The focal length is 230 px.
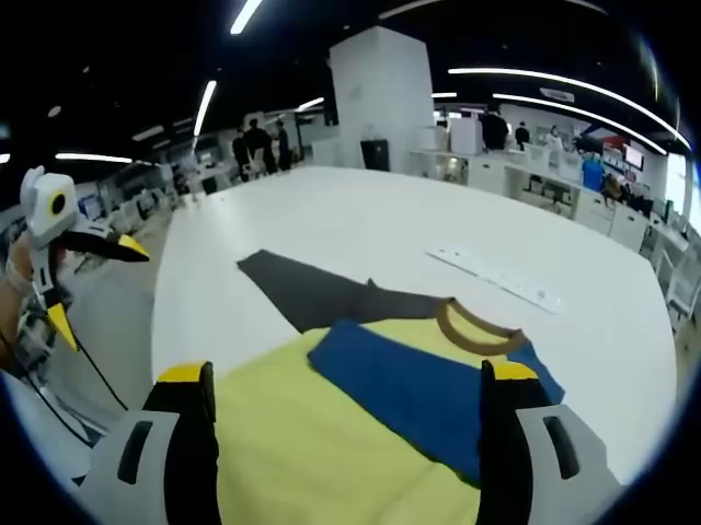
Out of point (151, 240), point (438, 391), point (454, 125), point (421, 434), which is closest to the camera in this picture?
point (421, 434)

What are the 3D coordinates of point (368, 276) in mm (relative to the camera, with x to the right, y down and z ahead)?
(40, 24, 426)

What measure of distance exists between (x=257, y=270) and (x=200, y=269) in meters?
0.194

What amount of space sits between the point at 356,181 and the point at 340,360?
3.323 feet

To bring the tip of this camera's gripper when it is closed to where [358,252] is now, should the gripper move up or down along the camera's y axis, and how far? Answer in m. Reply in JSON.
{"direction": "up", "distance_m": 0.079}

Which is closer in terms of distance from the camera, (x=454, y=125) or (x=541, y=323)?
(x=541, y=323)

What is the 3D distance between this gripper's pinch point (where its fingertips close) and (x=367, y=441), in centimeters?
13.2

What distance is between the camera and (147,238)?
3.541m

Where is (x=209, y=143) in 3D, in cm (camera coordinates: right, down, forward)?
(-309.9, -270.6, 409.2)

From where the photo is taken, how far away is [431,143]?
2208mm

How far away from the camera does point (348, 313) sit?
0.349 meters

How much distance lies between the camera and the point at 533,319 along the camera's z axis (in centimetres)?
26.8

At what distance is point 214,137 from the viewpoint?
159.99 inches

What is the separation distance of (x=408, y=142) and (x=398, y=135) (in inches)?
7.22

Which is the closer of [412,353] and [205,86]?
[412,353]

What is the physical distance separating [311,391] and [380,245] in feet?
1.175

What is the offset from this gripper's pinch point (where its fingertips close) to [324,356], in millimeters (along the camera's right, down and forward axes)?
(-39, 64, 152)

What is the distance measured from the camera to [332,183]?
115.0 cm

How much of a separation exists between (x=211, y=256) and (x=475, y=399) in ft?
2.224

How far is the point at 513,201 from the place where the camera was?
71.5 centimetres

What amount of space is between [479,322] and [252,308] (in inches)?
14.45

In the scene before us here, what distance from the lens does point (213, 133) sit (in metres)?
4.001

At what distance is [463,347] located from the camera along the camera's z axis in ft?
0.851

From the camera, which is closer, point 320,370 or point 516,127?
point 320,370

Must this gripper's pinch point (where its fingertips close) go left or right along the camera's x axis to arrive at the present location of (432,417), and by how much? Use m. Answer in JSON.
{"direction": "right", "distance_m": 0.077}

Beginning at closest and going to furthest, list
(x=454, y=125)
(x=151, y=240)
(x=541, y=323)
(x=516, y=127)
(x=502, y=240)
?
1. (x=541, y=323)
2. (x=502, y=240)
3. (x=454, y=125)
4. (x=151, y=240)
5. (x=516, y=127)

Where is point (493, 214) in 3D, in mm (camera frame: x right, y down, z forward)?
(463, -152, 617)
